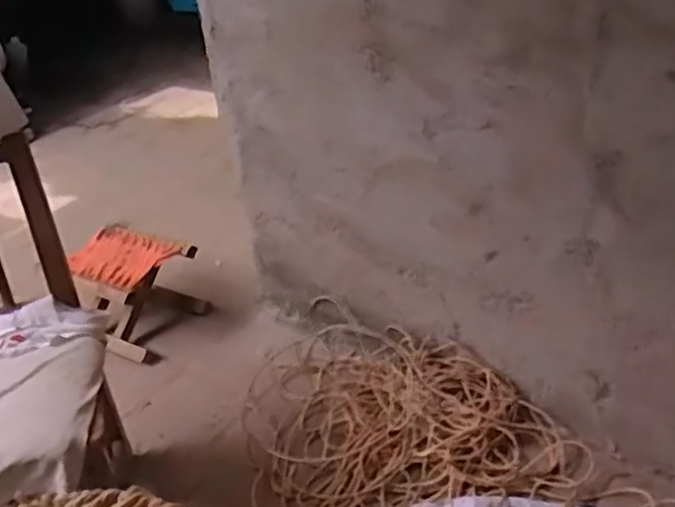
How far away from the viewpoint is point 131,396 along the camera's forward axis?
1416 mm

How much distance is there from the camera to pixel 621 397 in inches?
44.06

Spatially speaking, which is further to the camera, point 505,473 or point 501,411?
point 501,411

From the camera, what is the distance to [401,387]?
1.323 meters

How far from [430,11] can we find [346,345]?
72.4 centimetres

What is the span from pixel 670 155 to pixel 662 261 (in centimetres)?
15.8

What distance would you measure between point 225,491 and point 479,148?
750 mm

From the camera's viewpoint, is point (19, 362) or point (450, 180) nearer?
point (19, 362)

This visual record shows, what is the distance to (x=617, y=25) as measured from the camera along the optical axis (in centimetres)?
83.2

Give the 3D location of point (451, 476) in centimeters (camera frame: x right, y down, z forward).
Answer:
(18.5, 36.3, 112.2)

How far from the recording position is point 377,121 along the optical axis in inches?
44.39

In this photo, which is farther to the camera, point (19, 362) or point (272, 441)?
point (272, 441)

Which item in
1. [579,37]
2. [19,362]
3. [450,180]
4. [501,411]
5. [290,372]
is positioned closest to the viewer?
[579,37]

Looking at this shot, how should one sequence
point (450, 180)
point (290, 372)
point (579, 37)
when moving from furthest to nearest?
point (290, 372) → point (450, 180) → point (579, 37)

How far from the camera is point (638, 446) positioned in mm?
1153

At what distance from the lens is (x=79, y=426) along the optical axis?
34.23 inches

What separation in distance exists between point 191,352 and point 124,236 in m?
0.332

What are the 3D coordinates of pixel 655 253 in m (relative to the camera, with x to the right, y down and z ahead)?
(0.439, 0.001, 0.950)

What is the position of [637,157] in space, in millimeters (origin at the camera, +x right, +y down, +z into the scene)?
(388, -124, 891)

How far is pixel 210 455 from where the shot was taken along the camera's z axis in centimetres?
128.1

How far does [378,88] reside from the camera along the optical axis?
1.090m

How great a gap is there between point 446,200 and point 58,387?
654mm

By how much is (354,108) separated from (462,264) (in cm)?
32.2
